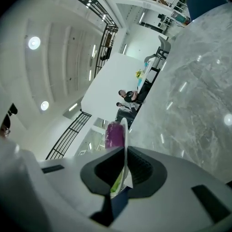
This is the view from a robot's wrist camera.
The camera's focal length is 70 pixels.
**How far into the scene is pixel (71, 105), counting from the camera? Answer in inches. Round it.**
220

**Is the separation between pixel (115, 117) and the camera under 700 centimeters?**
Yes.

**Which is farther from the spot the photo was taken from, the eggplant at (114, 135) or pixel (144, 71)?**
pixel (144, 71)

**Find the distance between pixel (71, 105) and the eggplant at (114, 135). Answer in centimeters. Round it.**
675

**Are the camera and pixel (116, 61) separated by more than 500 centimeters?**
No.

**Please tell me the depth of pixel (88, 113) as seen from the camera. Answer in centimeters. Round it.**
511

